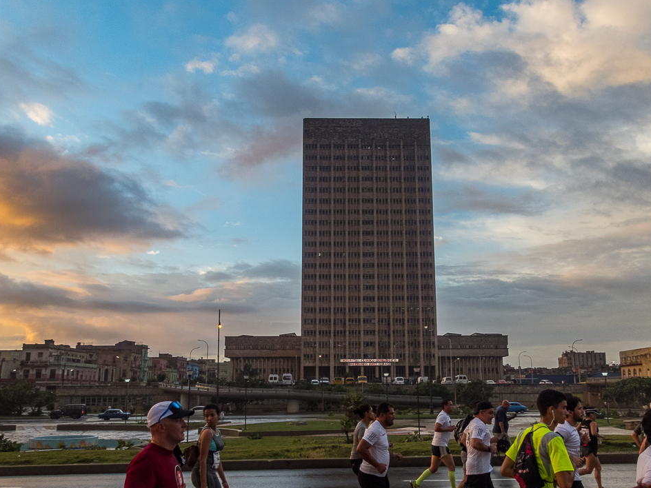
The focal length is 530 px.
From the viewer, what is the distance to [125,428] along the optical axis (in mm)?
39429

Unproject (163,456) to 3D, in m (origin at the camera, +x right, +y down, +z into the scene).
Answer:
(-1.19, 1.58, 3.91)

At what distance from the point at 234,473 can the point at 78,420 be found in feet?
164

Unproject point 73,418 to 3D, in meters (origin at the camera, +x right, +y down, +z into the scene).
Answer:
(-29.37, 20.50, 62.68)

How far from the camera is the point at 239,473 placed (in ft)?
47.0

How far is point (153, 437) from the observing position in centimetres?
397

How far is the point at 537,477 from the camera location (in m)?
4.62

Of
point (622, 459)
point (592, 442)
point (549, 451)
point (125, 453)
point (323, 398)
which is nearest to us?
point (549, 451)

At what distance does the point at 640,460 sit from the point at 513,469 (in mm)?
1111

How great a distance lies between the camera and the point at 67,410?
217ft

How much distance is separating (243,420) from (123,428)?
14.7m

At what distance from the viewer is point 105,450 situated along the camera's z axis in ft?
68.1

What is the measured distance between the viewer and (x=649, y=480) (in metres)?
4.11

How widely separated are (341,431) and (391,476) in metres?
16.1

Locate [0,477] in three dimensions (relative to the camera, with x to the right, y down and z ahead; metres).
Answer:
(-9.24, 6.69, 15.30)

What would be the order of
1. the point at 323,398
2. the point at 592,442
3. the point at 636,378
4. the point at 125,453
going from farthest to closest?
the point at 323,398
the point at 636,378
the point at 125,453
the point at 592,442

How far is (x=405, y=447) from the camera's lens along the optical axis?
17.6 meters

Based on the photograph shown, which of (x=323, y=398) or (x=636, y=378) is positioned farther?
(x=323, y=398)

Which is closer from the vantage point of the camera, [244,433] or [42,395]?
[244,433]

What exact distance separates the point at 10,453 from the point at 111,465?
6520 mm

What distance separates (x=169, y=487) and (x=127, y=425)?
41.5 metres

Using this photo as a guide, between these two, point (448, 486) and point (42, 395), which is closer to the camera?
point (448, 486)

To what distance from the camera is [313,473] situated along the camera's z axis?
13935 mm
